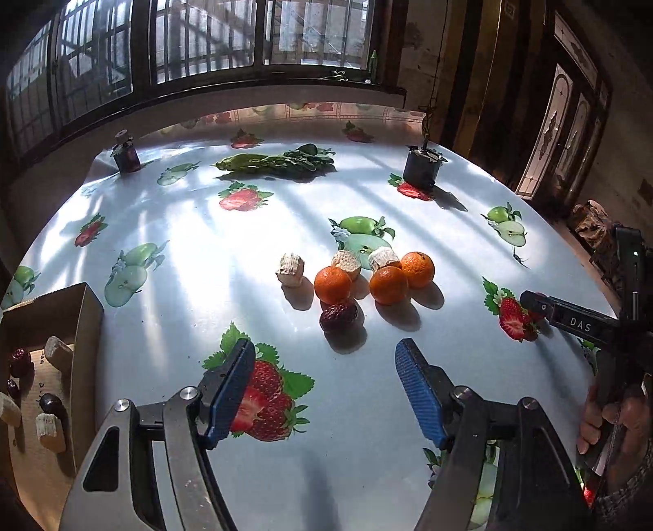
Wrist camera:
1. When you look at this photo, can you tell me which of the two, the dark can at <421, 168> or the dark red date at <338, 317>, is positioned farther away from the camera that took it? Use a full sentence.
Depth comparison of the dark can at <421, 168> and the dark red date at <338, 317>: the farther is the dark can.
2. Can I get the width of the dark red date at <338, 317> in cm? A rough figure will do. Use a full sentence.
To fit around the dark red date at <338, 317>, the fingers should spread 3 cm.
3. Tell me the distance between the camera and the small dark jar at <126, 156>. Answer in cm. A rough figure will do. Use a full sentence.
The small dark jar at <126, 156> lies at roughly 38 cm from the camera.
